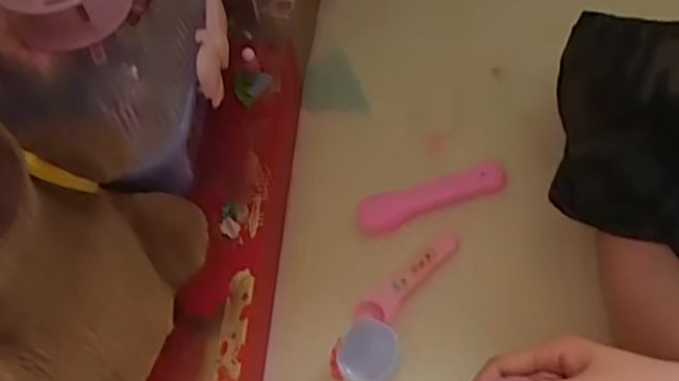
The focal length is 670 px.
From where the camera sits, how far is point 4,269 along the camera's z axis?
0.967 ft

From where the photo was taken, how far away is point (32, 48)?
39.6cm

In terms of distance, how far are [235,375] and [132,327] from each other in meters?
0.084

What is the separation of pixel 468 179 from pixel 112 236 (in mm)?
295

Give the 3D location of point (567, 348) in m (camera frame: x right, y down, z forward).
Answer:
(0.129, 0.090, 0.379)

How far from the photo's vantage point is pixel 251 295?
452 mm

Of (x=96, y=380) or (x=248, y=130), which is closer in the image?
(x=96, y=380)

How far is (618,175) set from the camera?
15.90 inches

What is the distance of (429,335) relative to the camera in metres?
0.497

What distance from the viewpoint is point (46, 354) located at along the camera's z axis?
1.077ft

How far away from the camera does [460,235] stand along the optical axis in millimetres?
528

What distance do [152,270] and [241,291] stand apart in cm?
7.3

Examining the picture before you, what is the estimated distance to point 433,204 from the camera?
545 millimetres

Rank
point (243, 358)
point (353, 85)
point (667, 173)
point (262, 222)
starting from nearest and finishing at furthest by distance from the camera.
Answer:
point (667, 173) < point (243, 358) < point (262, 222) < point (353, 85)

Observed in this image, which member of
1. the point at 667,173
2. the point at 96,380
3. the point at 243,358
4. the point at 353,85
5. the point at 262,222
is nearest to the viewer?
the point at 96,380

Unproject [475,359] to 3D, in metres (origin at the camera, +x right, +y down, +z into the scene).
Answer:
(0.099, 0.123, 0.485)

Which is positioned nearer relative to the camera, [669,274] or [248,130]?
[669,274]

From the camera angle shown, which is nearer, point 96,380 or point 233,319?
point 96,380

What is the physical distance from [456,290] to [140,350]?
242 mm

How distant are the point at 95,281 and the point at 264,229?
152 millimetres

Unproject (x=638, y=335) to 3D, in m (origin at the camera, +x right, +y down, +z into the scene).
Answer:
(0.186, 0.091, 0.417)

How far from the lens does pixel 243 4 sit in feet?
1.891

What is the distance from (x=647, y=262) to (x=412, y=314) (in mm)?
173
